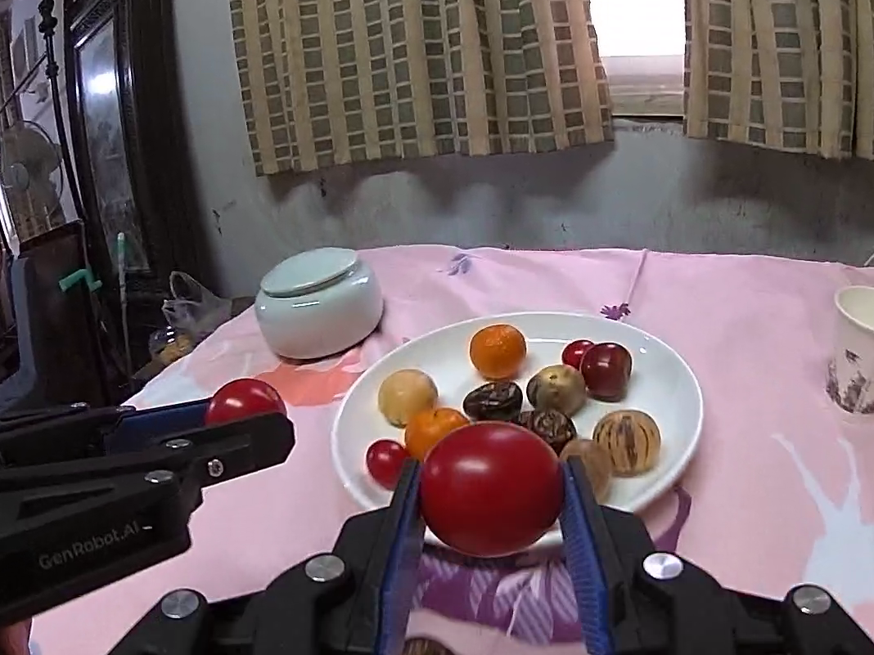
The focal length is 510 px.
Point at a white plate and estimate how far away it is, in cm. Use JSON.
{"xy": [664, 384], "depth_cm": 35.4}
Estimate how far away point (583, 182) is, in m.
1.029
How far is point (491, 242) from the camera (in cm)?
117.3
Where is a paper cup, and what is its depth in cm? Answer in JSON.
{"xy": [872, 307], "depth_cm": 29.7}
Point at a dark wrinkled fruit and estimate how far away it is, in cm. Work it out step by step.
Location: (500, 399)
Edge pixels: (463, 400), (522, 400)
Size in pixels = 522 - 463 = 59 px
Physical size: about 4.2 cm
Depth = focal length * physical size / size in pixels = 510 * 4.2 / 59 = 36.3 cm
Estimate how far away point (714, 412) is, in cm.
34.4
